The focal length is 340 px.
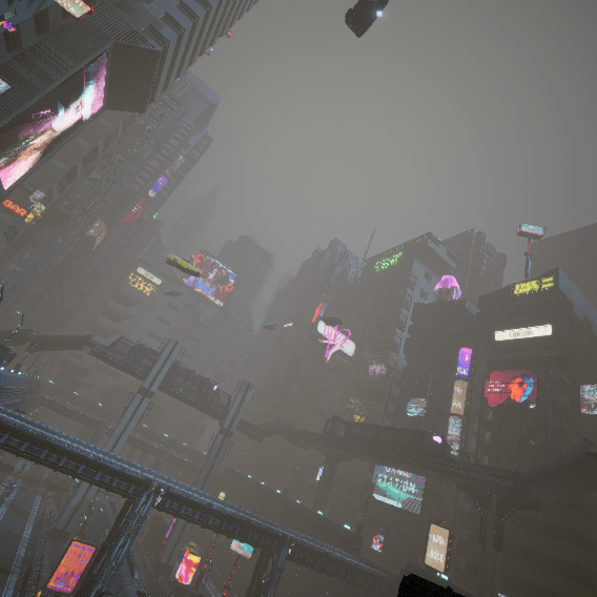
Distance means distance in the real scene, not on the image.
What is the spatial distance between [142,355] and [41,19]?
39.7m

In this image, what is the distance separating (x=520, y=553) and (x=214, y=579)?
42.4m

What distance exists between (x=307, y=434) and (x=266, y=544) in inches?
1144

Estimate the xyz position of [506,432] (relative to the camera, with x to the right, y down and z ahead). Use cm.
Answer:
(2736, 1764, 4640)

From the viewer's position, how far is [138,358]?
1955 inches

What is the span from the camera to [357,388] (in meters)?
80.0

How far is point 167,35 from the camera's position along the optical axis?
108 ft

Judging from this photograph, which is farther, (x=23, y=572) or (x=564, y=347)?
(x=564, y=347)

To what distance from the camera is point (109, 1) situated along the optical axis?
3017 cm

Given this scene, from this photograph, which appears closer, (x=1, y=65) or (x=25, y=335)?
(x=1, y=65)

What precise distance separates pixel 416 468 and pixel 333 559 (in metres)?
14.6

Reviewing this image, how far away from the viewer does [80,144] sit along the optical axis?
2164 inches

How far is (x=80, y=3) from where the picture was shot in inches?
1079

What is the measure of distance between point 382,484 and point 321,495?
32.2ft

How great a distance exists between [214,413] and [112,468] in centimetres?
3017

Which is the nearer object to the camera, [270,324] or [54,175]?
[54,175]

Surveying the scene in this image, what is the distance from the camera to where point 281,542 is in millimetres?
31222

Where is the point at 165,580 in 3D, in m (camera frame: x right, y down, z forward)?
(-16.39, 34.51, 41.82)

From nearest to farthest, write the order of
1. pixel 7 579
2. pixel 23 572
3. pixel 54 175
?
pixel 7 579
pixel 23 572
pixel 54 175

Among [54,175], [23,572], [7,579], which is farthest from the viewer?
[54,175]

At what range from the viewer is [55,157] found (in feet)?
172

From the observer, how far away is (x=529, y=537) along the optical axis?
3782 cm

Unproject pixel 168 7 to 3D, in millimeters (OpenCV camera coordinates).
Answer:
(-13638, -30482, 33629)
